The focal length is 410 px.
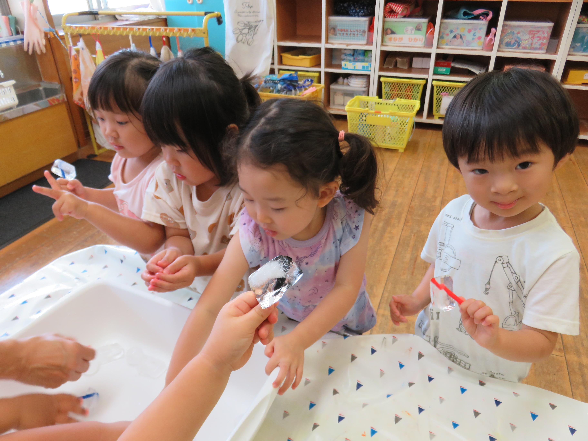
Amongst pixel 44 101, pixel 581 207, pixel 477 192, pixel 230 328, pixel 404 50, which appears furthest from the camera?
pixel 404 50

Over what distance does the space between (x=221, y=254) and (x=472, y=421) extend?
56cm

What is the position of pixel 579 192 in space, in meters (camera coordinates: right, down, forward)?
(1.58, -0.16, 2.25)

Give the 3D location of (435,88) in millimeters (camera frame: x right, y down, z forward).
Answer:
(1057, -986, 3027)

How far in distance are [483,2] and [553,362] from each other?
8.64 feet

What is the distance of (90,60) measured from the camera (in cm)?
235

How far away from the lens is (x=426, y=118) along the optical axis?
10.4ft

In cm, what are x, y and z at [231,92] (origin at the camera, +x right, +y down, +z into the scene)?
(-12, -25, 78)

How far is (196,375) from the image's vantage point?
489 millimetres

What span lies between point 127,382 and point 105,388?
0.04m

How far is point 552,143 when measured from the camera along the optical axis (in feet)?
1.88

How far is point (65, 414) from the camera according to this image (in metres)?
0.65

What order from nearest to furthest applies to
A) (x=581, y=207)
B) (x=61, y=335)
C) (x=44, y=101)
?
(x=61, y=335), (x=581, y=207), (x=44, y=101)

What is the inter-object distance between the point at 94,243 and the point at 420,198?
5.56 ft

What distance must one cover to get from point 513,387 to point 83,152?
2.95 meters

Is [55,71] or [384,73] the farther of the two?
[384,73]

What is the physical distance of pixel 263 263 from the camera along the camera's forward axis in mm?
815

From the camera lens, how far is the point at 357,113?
9.41 ft

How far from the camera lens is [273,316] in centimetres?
51

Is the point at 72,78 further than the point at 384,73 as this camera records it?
No

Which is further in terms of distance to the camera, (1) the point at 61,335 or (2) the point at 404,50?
(2) the point at 404,50

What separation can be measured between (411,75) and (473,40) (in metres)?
0.46

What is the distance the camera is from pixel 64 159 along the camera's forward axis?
2686 mm
